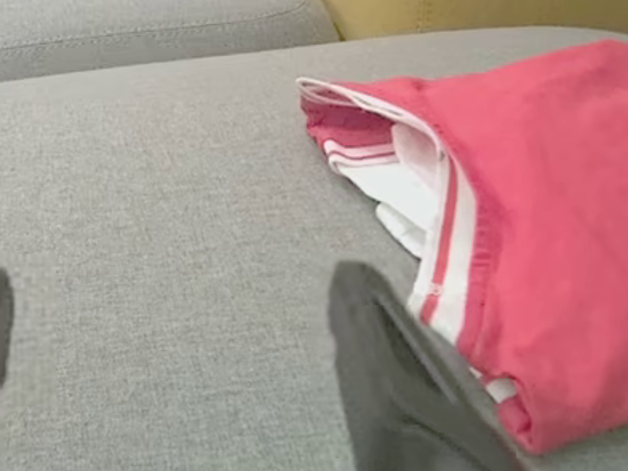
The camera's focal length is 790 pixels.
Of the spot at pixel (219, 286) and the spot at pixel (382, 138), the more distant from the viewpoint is the spot at pixel (382, 138).
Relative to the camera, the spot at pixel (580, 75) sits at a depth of 35.1 cm.
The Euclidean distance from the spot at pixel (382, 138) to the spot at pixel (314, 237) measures 6.7 cm.
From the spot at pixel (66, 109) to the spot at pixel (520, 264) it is 25.0 cm.
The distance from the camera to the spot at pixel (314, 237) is 29.9 cm.
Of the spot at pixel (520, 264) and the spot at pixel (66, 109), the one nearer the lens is the spot at pixel (520, 264).
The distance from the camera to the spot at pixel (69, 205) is 30.9 cm.
